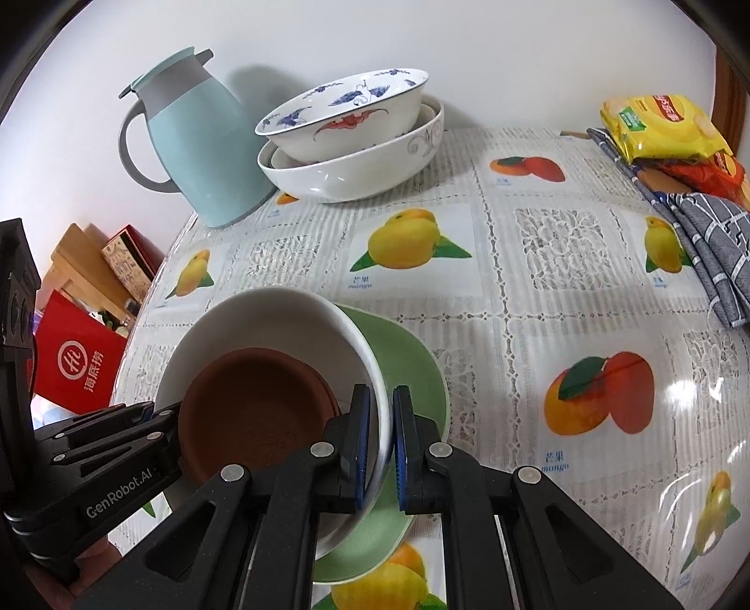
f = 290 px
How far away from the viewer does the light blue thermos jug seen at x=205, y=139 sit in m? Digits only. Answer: 0.226
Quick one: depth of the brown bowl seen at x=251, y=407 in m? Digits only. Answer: 0.121
